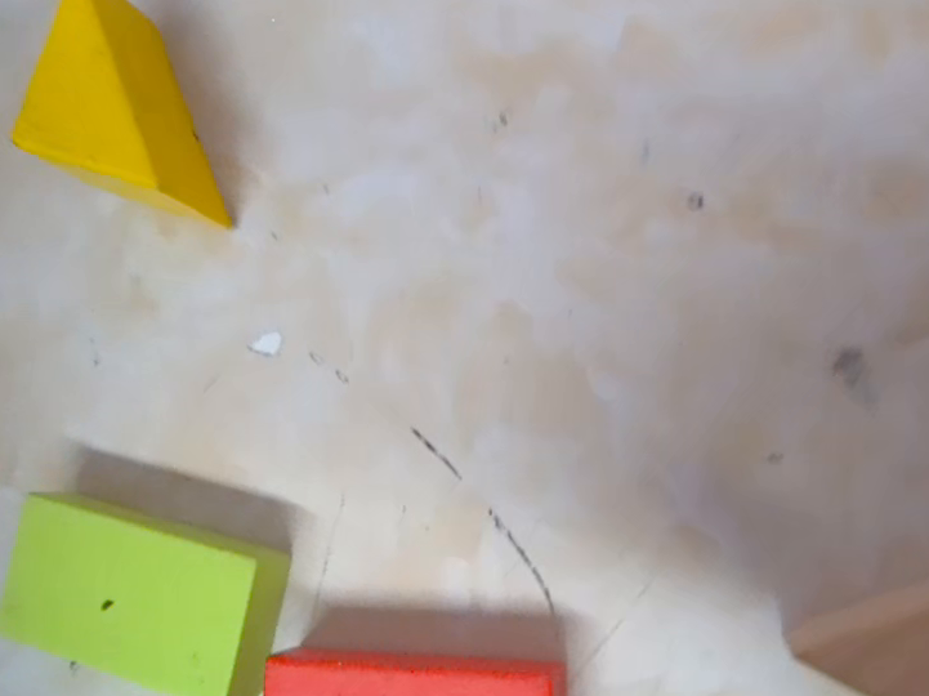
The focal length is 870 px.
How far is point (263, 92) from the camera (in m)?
0.202
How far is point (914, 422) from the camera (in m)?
0.160
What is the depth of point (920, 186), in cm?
16.5
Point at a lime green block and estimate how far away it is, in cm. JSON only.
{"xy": [144, 597], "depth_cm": 17.7}
